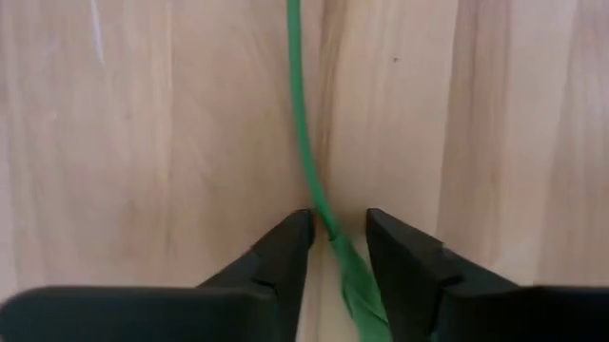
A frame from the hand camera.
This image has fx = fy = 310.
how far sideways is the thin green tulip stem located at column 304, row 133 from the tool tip left: 0.4 inches
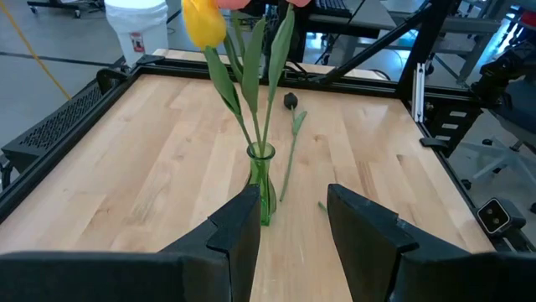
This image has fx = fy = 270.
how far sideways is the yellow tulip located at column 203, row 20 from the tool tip left: 2.4 inches
